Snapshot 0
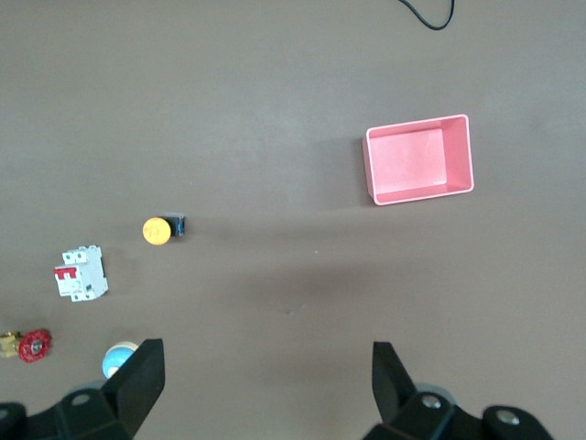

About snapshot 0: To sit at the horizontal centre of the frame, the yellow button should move right.
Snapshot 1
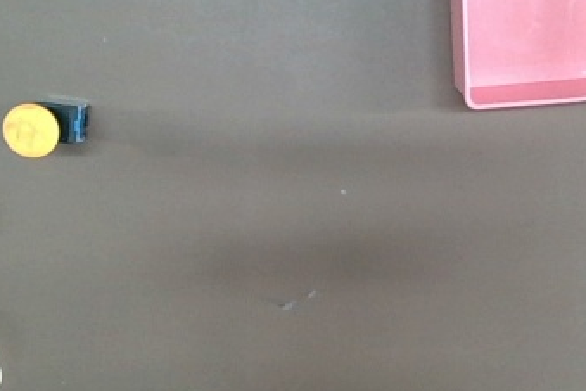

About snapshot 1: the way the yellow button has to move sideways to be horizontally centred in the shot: right.
